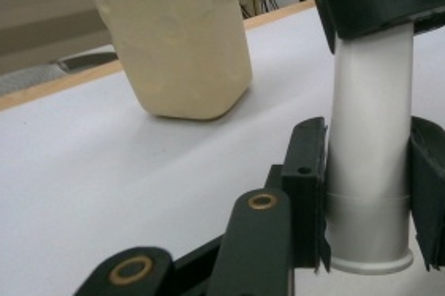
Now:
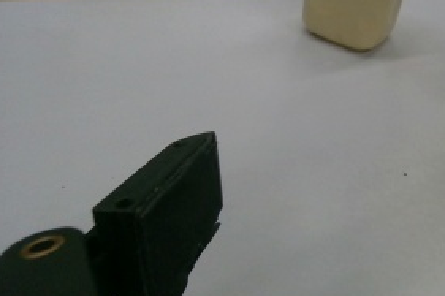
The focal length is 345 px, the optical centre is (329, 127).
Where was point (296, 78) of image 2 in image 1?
[131, 179]
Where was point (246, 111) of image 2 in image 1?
[50, 252]
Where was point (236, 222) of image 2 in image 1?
out of view
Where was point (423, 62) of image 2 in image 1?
[290, 107]
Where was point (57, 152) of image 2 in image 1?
out of view
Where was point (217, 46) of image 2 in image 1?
[34, 168]
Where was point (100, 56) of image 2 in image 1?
out of view
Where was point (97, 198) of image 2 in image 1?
out of view
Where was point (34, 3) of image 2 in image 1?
out of view
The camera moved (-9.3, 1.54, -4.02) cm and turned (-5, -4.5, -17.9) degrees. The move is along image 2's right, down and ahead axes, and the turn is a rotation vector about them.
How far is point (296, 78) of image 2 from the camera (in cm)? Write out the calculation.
Same point in image 1: (131, 179)
Lens distortion: small
With the camera's turn undone = (131, 179) rotated by (5, 4.5, 17.9) degrees = (164, 91)
Shift in x = 164 - 296 = -132 px
Pixels from centre = 164 - 329 = -165 px
Depth = (focal length * move right - pixels from centre * move ahead) / shift = (345 * (-9.3) - (-165) * (-4.02)) / (-132) = (-3208.5 - 663.3) / (-132) = -3871.8 / (-132) = 29.3 cm
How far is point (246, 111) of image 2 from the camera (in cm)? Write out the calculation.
Same point in image 1: (50, 252)
Lens distortion: small
With the camera's turn undone = (50, 252) rotated by (5, 4.5, 17.9) degrees = (78, 133)
Shift in x = 78 - 246 = -168 px
Pixels from centre = 78 - 329 = -251 px
Depth = (focal length * move right - pixels from centre * move ahead) / shift = (345 * (-9.3) - (-251) * (-4.02)) / (-168) = (-3208.5 - 1009.02) / (-168) = -4217.52 / (-168) = 25.1 cm
